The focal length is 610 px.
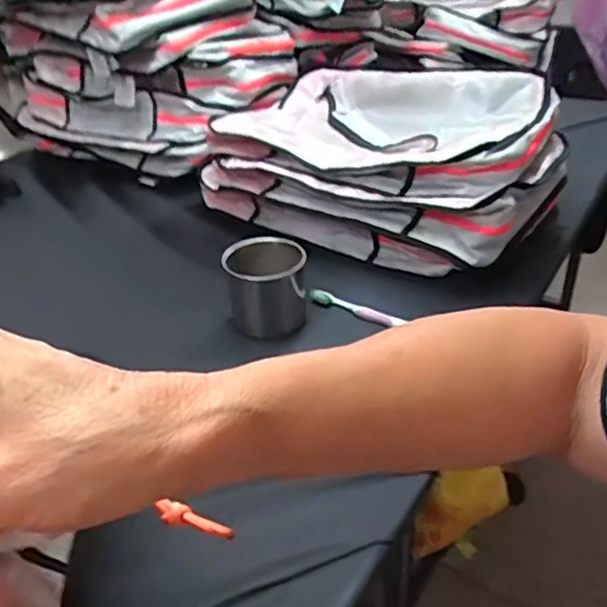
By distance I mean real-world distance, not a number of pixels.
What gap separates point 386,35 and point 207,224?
1006mm

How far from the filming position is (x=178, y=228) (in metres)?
1.01

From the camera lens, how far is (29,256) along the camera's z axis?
3.347 feet

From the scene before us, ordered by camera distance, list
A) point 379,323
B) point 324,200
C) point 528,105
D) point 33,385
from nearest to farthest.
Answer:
point 33,385 → point 379,323 → point 324,200 → point 528,105

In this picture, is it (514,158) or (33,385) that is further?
(514,158)

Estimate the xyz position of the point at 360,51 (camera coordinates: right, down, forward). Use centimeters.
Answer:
(15.0, -66.1, 158.8)

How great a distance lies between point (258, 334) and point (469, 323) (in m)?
0.48

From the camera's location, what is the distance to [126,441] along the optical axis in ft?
0.64

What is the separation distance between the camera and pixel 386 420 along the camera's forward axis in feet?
0.83

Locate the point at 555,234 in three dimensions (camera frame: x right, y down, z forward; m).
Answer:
(0.417, -0.114, 1.002)

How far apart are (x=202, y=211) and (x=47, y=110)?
1.566ft

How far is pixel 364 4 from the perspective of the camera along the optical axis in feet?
4.58

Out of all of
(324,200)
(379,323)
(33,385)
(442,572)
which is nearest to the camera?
(33,385)

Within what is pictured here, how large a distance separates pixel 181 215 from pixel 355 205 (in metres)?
0.36

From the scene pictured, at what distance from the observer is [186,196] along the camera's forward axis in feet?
3.68

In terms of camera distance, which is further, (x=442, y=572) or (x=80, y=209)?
(x=442, y=572)

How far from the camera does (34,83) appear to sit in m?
1.26

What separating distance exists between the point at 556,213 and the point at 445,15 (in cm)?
99.4

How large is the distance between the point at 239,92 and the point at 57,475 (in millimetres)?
1067

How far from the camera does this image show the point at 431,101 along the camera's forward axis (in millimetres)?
1040

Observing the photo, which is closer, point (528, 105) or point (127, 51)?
point (528, 105)

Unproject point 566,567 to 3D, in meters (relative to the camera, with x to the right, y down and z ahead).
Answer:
(0.543, 0.545, 1.251)

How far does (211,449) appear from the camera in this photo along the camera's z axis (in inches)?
8.22
